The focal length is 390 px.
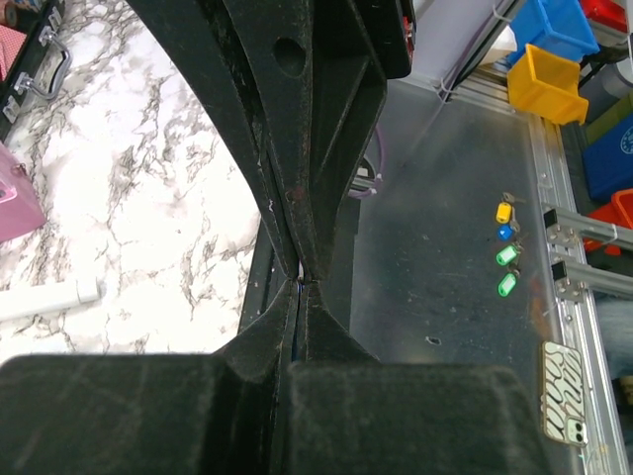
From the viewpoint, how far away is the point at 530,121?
864mm

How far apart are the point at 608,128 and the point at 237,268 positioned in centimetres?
252.4

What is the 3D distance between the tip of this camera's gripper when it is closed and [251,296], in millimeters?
399

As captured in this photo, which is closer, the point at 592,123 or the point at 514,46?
the point at 514,46

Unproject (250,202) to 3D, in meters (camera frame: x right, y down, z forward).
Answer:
(-0.104, -0.060, 0.589)

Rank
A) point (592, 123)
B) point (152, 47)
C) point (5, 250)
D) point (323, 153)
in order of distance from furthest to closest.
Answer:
point (592, 123), point (152, 47), point (5, 250), point (323, 153)

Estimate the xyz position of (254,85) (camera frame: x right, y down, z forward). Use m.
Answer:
(-0.018, -0.044, 0.107)

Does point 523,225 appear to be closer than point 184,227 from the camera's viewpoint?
No

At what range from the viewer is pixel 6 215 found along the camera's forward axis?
17.53 inches

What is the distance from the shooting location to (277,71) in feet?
0.314

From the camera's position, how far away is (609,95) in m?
2.235

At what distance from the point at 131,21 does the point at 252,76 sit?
0.718 m

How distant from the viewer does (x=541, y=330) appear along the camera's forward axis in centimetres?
65.0

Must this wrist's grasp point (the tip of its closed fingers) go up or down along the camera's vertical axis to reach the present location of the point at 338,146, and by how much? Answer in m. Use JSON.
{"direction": "up", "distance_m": 0.054}

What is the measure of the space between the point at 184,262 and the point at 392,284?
0.308 m

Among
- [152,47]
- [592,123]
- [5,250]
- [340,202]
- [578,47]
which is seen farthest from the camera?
[592,123]

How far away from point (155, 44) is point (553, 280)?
0.818 metres

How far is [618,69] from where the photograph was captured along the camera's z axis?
86.33 inches

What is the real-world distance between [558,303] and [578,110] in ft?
1.482

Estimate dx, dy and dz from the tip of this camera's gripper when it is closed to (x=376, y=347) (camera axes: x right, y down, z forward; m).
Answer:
(0.088, 0.132, 0.404)

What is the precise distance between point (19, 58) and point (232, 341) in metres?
0.662

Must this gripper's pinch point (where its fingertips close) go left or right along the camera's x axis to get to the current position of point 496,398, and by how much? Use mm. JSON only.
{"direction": "right", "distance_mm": 21}

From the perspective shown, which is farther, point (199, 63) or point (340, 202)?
point (340, 202)

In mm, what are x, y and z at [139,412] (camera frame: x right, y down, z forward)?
(-15, 14, 31)

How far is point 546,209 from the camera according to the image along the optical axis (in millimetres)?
765

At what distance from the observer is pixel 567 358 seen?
0.625m

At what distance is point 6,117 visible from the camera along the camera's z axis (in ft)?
1.681
